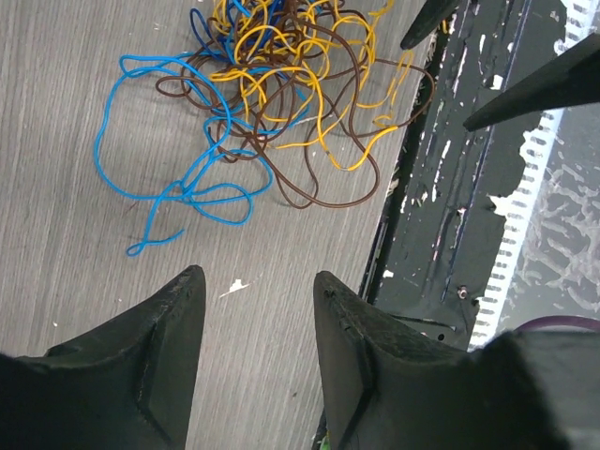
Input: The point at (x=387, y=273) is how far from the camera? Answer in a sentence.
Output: Relative to the camera, the point at (x=387, y=273) sits at a depth of 13.3 inches.
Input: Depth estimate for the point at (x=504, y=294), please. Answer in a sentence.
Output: Relative to the camera, the point at (x=504, y=294) sits at a depth of 14.8 inches.
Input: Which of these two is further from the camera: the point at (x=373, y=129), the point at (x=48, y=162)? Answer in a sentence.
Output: Measured from the camera, the farther of the point at (x=373, y=129) and the point at (x=48, y=162) is the point at (x=373, y=129).
